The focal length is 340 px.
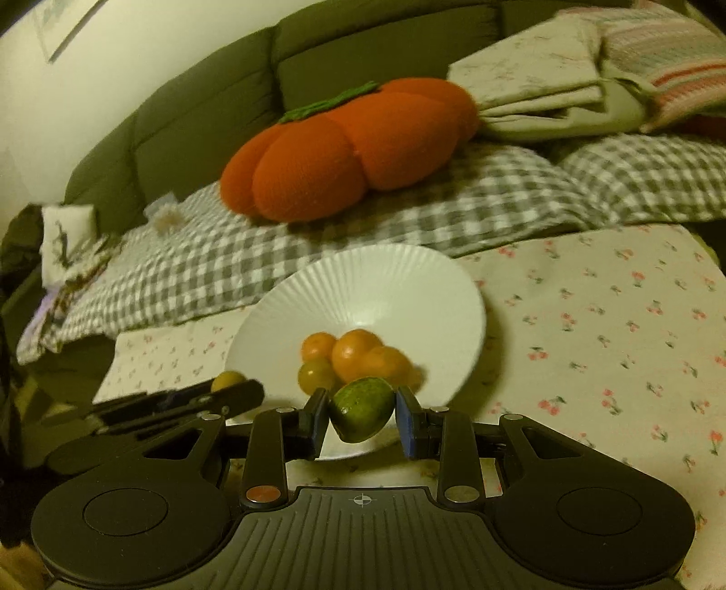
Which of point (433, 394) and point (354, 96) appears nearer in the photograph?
point (433, 394)

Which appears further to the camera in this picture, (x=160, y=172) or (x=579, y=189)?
(x=160, y=172)

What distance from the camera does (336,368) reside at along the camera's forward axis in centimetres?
24.3

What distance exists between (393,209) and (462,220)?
0.080m

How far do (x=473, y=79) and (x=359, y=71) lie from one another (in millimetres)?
322

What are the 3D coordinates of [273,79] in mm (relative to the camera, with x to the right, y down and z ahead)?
(-247, -632, 728)

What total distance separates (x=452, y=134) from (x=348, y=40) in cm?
58.4

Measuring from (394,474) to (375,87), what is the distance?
0.431 meters

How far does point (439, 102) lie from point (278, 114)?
63.0 cm

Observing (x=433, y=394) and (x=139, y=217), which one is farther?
(x=139, y=217)

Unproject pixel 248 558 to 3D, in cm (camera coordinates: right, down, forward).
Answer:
(-1.8, 3.8, 4.0)

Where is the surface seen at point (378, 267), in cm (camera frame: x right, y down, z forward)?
(1.2, -4.4, 31.5)

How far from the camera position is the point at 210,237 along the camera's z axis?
44.8 cm

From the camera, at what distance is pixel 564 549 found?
0.124 feet

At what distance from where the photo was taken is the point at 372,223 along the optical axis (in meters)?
0.363

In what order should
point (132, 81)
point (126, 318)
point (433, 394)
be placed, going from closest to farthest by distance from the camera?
1. point (433, 394)
2. point (126, 318)
3. point (132, 81)

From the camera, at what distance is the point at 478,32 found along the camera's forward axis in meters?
0.538

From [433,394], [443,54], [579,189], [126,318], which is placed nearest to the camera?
[433,394]

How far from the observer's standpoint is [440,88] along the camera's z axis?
0.345 metres

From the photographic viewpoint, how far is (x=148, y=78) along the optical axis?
0.832 meters

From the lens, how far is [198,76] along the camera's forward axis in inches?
29.36

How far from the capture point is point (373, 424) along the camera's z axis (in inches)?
4.87

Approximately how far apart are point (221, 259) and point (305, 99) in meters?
0.575
